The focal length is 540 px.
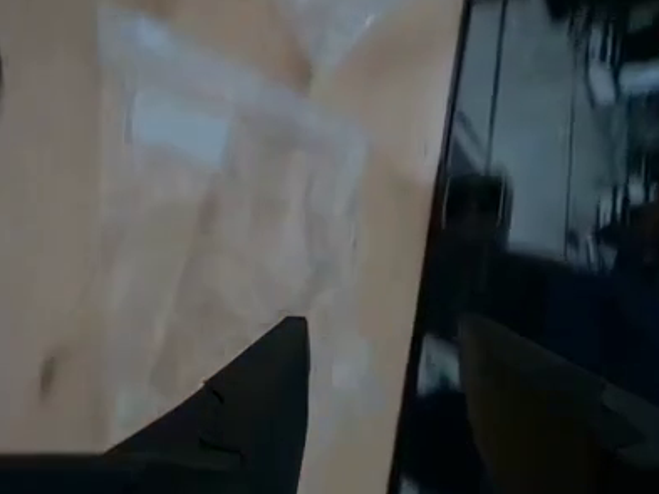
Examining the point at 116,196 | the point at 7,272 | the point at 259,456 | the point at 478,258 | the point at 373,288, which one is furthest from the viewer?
the point at 478,258

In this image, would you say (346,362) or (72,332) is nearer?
(72,332)

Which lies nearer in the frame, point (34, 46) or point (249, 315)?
point (34, 46)

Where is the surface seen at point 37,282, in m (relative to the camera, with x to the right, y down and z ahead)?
(-0.090, 0.011, 0.168)

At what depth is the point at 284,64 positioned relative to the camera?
26.7 cm

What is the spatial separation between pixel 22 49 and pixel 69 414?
0.115 m

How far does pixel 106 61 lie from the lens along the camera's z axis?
7.39 inches

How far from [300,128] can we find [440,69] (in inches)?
7.70

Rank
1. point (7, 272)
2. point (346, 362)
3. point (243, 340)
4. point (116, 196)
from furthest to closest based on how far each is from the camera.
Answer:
point (346, 362)
point (243, 340)
point (116, 196)
point (7, 272)

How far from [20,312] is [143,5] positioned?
0.118 m

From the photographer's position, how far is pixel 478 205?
39.1 cm

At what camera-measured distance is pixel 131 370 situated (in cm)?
19.4

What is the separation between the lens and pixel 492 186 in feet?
1.290

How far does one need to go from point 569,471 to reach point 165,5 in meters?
0.208

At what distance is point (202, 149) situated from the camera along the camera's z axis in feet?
0.730

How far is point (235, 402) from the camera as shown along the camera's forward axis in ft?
0.226

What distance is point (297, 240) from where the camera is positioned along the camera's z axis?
27.3cm

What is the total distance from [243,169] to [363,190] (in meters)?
0.101

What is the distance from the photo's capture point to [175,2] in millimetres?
213

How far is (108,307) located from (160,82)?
0.086 meters

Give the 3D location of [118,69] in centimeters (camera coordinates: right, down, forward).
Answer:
(-7.5, -6.3, 19.1)

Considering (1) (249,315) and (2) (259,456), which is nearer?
(2) (259,456)

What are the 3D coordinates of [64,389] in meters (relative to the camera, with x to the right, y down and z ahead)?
(-0.085, 0.046, 0.174)
